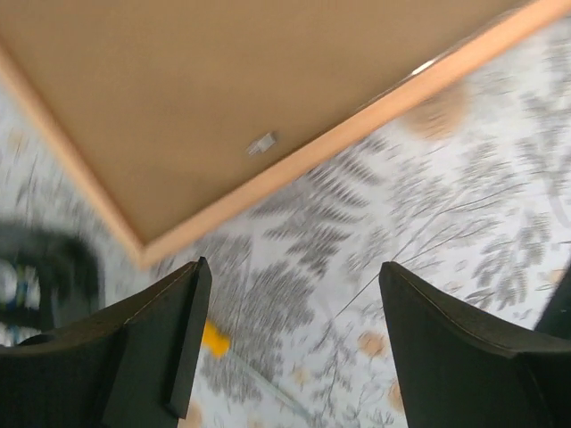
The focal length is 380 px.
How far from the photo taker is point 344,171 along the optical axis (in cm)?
25.2

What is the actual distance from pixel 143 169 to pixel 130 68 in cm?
6.8

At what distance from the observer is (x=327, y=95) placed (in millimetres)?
232

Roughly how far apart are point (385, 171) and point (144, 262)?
0.186 metres

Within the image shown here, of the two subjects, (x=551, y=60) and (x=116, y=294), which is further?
(x=116, y=294)

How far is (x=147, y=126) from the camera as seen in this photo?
265mm

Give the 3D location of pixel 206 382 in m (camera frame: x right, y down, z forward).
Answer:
(-0.068, 0.147, 0.333)

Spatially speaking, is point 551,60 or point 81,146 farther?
point 81,146

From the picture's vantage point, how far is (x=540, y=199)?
0.229 metres

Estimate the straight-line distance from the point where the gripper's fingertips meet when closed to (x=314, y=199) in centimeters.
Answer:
11.8

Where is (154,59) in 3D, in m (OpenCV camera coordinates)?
(-0.084, -0.100, 0.250)

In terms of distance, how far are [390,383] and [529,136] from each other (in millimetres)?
202

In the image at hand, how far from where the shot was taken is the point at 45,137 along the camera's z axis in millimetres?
283

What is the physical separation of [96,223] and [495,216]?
0.957ft

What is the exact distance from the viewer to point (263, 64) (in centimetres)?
23.5

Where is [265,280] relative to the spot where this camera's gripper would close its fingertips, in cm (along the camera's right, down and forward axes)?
(-1.9, 3.0, 14.0)

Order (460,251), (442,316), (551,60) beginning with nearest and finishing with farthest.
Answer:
1. (442,316)
2. (551,60)
3. (460,251)

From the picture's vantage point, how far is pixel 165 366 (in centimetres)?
10.1

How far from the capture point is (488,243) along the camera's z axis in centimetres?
24.4

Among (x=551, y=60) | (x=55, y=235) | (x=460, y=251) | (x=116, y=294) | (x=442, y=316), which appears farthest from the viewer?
(x=116, y=294)

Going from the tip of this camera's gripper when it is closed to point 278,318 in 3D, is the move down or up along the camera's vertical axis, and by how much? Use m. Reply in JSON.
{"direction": "down", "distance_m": 0.061}

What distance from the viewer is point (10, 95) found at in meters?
0.292

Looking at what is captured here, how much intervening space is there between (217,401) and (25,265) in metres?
0.189

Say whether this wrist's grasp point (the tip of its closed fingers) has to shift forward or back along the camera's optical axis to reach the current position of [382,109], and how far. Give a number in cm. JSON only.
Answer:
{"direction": "forward", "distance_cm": 6.9}

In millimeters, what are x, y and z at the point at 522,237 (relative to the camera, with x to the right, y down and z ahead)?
(152, 15, 238)

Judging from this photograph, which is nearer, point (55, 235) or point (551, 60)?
point (551, 60)

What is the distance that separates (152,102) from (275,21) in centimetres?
9.7
